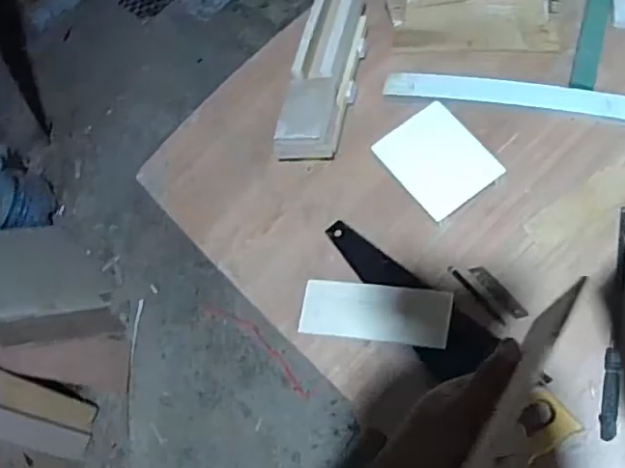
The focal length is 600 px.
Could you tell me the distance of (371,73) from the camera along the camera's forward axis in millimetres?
894

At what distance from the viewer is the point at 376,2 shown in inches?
37.48

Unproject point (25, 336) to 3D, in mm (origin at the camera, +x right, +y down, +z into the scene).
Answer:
(-897, 248, 1658)

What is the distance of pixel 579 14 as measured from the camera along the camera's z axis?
2.762 ft

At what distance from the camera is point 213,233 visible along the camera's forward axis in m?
0.889

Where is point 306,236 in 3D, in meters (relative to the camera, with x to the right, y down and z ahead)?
(-0.008, 0.003, 0.827)

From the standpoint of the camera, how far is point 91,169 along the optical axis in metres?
2.056

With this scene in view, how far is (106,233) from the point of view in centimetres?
192.4

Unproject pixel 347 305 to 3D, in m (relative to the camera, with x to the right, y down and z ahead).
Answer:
(0.046, 0.093, 0.773)

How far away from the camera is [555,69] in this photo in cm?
81.5

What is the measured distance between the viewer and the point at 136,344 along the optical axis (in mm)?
1735

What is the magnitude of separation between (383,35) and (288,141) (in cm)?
24.4

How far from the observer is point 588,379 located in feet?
2.108
